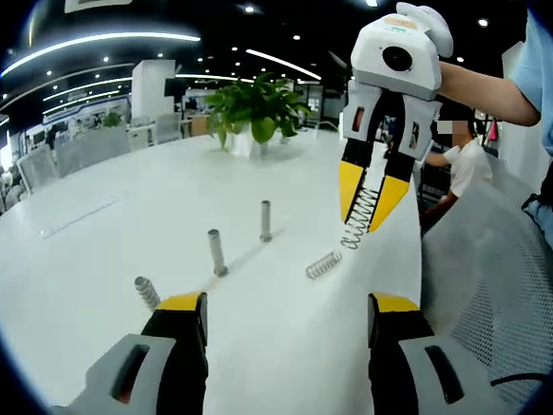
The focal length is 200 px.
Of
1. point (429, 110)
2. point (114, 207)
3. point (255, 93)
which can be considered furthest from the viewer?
point (255, 93)

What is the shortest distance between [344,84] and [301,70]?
14.608 feet

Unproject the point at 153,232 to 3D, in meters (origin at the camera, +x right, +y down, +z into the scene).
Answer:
(-0.198, 0.039, 0.279)

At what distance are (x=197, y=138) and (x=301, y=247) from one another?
1.080 m

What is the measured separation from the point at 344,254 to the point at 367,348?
14.0 centimetres

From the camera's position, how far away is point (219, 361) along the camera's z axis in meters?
0.128

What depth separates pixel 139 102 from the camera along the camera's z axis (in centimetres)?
369.7

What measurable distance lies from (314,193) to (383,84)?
0.322 metres

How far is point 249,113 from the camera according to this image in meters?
0.567

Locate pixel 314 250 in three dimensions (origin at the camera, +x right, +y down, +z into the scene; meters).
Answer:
(0.051, 0.059, 0.270)

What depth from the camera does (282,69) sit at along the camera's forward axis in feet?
16.836

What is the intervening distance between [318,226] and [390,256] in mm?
127

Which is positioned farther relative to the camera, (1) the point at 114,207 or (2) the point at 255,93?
(2) the point at 255,93

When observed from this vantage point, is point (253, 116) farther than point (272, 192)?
Yes

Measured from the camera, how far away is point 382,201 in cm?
13.9

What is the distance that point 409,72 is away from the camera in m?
0.102

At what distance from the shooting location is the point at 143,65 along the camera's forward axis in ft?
10.698

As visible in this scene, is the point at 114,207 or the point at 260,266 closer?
the point at 260,266

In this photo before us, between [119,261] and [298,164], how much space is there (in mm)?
562

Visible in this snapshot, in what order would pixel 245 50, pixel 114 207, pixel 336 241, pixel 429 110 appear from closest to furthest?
1. pixel 429 110
2. pixel 336 241
3. pixel 114 207
4. pixel 245 50

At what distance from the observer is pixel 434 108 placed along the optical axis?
0.380 feet

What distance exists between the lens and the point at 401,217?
1.183 ft

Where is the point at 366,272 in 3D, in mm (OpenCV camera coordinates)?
(115, 83, 231)
